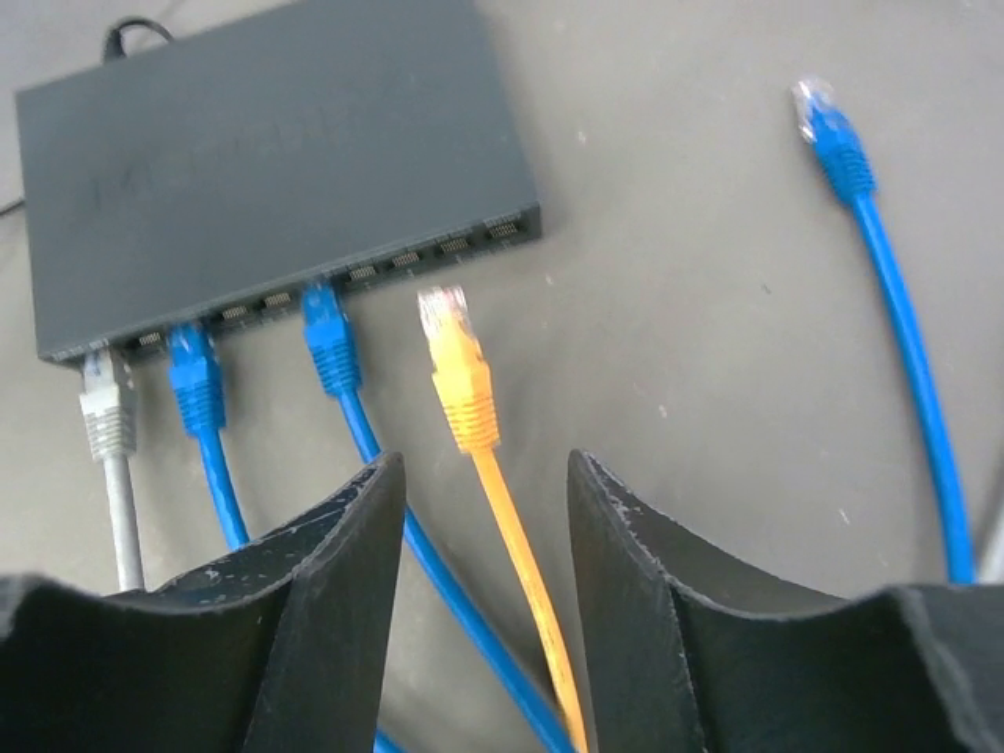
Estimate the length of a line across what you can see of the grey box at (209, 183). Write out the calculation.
Real size ≈ 15.7 cm
Opposite edges: (30, 238), (502, 94)
Size in pixels = √((502 - 30)² + (238 - 94)²) = 493 px
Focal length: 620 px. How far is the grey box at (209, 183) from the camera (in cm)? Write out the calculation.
Distance = focal length · real size / size in pixels = 620 · 15.7 / 493 = 19.7 cm
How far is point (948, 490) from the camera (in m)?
0.163
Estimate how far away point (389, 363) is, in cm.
19.9
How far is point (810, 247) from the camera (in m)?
0.192
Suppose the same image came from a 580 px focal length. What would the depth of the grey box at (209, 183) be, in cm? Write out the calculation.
Distance = focal length · real size / size in pixels = 580 · 15.7 / 493 = 18.5 cm
